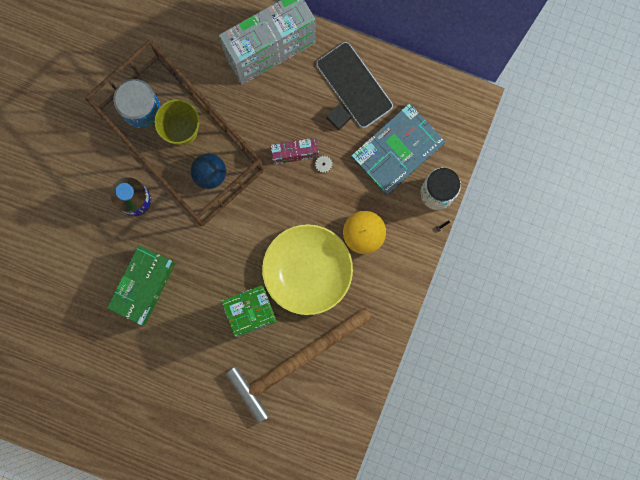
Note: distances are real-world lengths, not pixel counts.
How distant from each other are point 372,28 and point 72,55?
87.0cm

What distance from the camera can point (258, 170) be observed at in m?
2.683

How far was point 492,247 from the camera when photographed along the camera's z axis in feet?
11.037

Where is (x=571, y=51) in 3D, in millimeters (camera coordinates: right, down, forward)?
(597, -448, 3401)

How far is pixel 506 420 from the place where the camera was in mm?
3332

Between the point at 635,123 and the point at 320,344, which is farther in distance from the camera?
the point at 635,123

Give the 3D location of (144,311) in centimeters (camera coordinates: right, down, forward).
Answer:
(-31.8, 13.0, 259.6)

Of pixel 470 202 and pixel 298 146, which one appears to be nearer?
pixel 298 146

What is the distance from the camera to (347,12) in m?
3.271

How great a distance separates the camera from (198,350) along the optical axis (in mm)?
2663

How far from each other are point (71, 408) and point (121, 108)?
1.849 ft

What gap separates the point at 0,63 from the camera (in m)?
2.707

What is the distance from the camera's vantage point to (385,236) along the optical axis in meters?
2.637

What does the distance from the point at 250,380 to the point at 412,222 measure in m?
0.422

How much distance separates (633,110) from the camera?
339.0 cm

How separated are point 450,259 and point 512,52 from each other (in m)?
0.548
